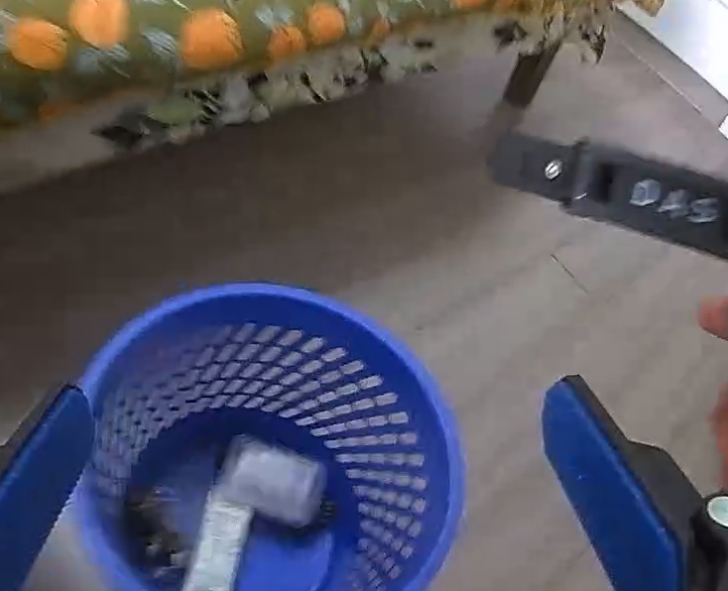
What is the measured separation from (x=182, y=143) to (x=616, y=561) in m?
0.85

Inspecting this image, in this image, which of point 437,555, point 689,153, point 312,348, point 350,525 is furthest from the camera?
point 689,153

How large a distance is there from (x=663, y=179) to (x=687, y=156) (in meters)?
1.34

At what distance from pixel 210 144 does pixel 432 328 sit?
41.3 centimetres

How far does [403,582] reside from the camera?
1.176 ft

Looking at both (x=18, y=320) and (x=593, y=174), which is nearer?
(x=593, y=174)

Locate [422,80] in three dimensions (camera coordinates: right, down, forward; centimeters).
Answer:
(11.4, -40.4, 109.8)

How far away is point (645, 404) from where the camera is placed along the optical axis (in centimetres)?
80.0

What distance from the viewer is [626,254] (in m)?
0.98

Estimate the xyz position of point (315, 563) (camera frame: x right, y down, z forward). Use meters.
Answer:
(-0.042, 0.258, 0.541)

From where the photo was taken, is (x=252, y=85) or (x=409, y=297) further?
(x=409, y=297)

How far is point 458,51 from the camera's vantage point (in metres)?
0.80

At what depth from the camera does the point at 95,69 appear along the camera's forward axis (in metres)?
0.38

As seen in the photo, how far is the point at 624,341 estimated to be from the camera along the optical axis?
33.82 inches

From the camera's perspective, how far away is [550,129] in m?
1.13

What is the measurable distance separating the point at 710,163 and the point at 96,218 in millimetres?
1335

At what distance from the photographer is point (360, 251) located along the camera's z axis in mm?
814

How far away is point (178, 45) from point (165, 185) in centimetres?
39.9

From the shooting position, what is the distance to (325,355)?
470 millimetres

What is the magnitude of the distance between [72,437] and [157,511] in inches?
18.64

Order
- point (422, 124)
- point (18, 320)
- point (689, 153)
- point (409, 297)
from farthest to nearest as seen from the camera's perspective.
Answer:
1. point (689, 153)
2. point (422, 124)
3. point (409, 297)
4. point (18, 320)

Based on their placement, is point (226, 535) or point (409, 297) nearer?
point (226, 535)

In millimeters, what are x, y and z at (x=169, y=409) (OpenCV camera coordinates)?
(-166, 101, 499)
